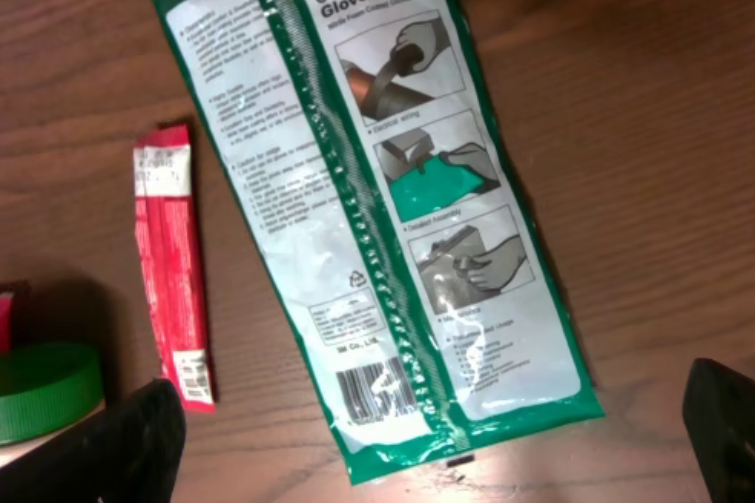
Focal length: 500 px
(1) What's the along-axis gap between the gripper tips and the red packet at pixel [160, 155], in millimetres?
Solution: Around 166 millimetres
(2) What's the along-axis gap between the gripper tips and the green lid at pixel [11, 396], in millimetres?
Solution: Around 98 millimetres
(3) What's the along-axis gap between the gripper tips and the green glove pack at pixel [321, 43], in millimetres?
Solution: Around 167 millimetres
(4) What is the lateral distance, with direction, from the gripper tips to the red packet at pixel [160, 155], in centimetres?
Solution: 13 centimetres to the left
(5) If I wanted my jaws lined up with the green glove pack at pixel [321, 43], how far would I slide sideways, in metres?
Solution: 0.05 metres to the left
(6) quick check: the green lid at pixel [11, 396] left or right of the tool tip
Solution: Left
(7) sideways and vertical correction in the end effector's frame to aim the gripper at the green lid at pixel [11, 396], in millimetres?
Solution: 185 millimetres to the left, 90 millimetres down
